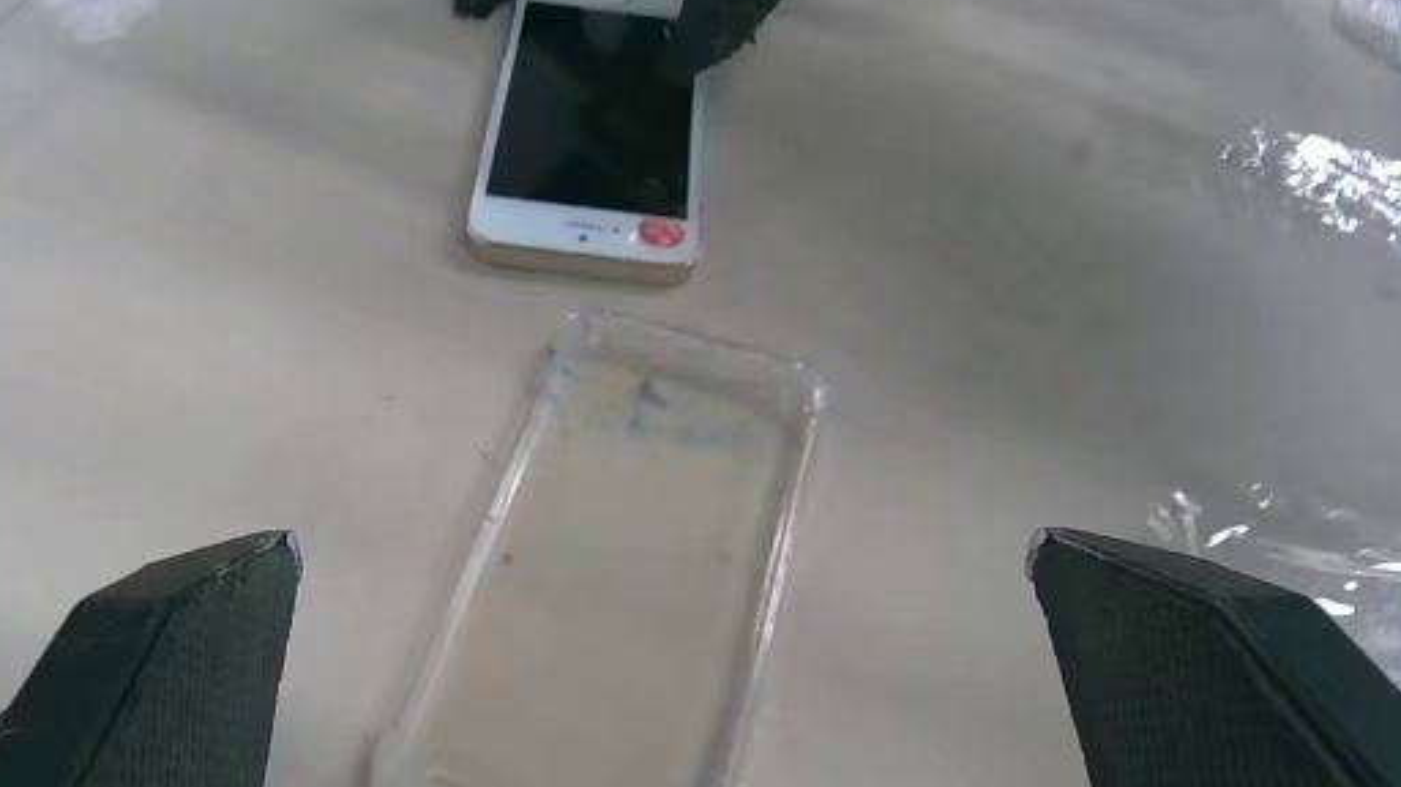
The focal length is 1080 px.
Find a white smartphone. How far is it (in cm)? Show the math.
Position in the image: (588, 176)
Endpoints: (490, 116), (699, 139)
Span in the image = sqrt((699 - 490)**2 + (139 - 116)**2) = 210 px
Physical span ~ 5.1 cm
Depth = focal length * physical span / span in the image = 1080 * 5.1 / 210 = 26.2 cm
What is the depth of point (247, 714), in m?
0.087
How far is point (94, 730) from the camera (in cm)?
6.4
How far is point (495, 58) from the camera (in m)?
0.280
